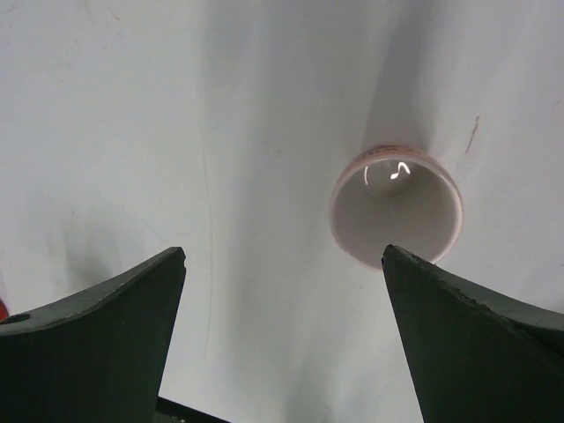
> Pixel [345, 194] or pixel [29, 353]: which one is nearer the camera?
pixel [29, 353]
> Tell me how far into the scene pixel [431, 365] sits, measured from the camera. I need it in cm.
approx. 10.2 cm
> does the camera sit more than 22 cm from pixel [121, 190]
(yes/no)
yes
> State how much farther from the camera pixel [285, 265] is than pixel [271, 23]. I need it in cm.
approx. 7.4 cm
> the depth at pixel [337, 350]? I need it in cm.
approx. 33.4 cm
